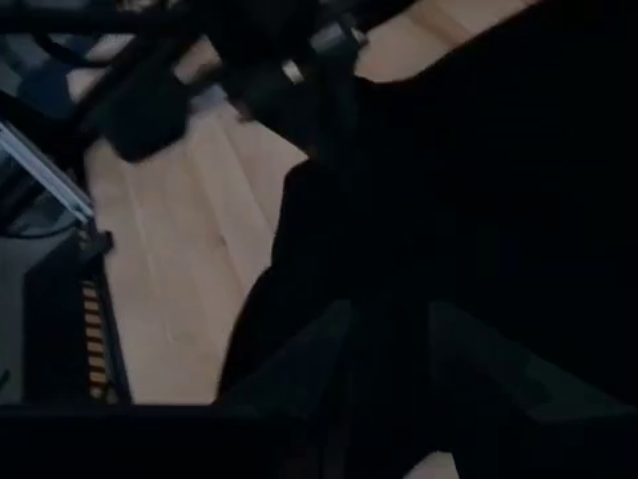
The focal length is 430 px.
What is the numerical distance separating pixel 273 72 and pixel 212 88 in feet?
0.11

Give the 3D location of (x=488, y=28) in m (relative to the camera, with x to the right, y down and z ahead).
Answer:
(0.133, -0.166, 0.328)

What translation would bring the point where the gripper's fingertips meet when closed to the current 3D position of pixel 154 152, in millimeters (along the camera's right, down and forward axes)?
(-93, -59, 93)

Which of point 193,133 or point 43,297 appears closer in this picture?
point 193,133

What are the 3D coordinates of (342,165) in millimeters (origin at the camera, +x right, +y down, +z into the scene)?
(13, -41, 241)

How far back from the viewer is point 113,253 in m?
0.49

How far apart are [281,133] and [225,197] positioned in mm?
209

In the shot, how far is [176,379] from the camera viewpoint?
386 mm

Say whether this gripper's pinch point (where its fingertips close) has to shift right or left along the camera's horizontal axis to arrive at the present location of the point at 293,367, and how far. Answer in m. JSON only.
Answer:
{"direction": "left", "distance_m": 0.023}

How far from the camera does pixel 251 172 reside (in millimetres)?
418

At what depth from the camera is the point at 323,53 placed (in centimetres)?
21.7

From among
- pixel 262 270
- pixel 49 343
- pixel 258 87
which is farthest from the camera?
pixel 49 343

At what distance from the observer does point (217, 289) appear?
39.4 cm

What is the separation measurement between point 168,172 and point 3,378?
2.10 meters

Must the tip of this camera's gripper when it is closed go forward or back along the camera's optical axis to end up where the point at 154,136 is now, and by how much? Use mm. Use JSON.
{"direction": "forward", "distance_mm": 89}

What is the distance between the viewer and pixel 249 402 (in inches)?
2.33

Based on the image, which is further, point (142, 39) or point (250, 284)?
point (142, 39)

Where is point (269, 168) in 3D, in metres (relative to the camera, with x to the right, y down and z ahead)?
(-0.046, -0.066, 0.408)

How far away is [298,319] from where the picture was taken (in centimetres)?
33.3

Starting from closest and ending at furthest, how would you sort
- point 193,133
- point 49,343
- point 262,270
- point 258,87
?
1. point 258,87
2. point 262,270
3. point 193,133
4. point 49,343

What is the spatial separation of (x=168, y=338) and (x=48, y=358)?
1838 mm

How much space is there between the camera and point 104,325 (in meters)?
0.46

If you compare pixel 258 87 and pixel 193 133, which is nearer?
pixel 258 87

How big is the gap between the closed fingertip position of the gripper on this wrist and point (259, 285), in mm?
266

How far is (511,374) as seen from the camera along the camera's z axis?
0.06 m

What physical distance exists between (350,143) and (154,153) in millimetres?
100

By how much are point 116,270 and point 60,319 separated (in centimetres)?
174.1
